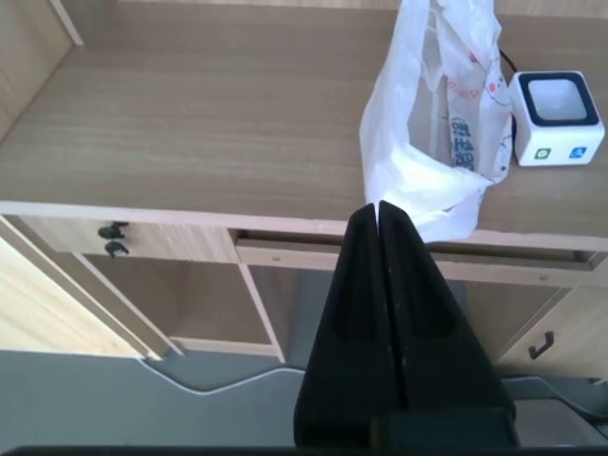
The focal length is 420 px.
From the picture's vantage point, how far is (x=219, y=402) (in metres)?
1.091

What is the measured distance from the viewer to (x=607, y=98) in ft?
1.948

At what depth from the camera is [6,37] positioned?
60.2 centimetres

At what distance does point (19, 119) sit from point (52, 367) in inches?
32.65

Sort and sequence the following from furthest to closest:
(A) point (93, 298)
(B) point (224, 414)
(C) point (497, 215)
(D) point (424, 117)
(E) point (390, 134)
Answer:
(B) point (224, 414), (A) point (93, 298), (D) point (424, 117), (C) point (497, 215), (E) point (390, 134)

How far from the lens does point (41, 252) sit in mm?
684

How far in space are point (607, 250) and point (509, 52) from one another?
38.4 cm

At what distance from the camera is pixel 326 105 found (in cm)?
60.9

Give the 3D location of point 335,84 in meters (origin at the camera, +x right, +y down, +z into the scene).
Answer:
(0.049, -0.221, 0.638)

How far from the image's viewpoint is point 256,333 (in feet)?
3.497

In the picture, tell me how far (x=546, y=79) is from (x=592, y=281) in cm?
29.6

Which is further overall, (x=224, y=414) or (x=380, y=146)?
(x=224, y=414)

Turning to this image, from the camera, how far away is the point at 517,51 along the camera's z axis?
676 mm

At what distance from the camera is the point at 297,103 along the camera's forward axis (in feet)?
2.019

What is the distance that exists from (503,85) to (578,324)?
457 millimetres

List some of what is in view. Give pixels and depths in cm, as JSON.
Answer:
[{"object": "bag", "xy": [437, 114], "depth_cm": 57.9}, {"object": "scanner", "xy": [559, 115], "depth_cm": 49.2}]

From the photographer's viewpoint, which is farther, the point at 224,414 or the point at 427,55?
the point at 224,414

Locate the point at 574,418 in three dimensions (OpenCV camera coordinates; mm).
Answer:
(683, 482, 984)
